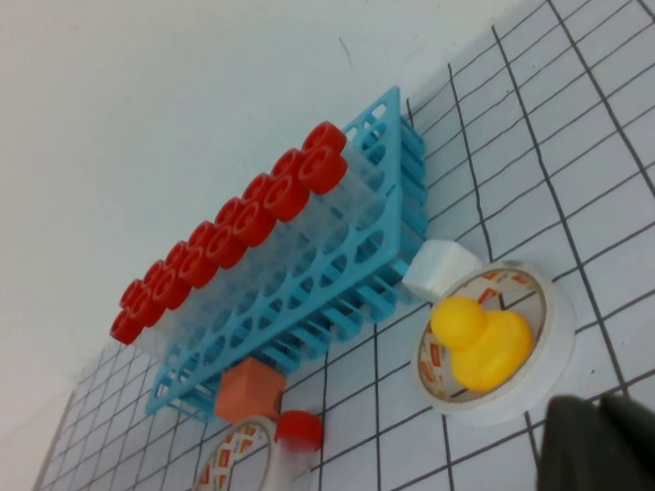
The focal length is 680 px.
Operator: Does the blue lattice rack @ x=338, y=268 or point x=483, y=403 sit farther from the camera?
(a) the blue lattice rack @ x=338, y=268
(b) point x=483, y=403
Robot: (a) the blue lattice rack @ x=338, y=268
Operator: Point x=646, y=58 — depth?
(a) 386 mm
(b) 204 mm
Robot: (a) 386 mm
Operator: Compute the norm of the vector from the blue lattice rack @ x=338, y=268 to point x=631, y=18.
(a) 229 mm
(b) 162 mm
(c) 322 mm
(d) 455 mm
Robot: (a) 229 mm
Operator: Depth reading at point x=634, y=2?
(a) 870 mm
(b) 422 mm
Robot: (b) 422 mm
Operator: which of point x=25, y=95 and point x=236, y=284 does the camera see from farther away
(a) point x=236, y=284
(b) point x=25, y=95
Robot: (b) point x=25, y=95
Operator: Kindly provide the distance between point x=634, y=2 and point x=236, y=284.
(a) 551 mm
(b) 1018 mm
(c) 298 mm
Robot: (c) 298 mm
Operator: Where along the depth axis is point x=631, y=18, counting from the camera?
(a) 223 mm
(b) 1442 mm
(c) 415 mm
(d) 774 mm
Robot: (c) 415 mm
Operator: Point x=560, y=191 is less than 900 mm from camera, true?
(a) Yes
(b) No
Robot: (a) Yes
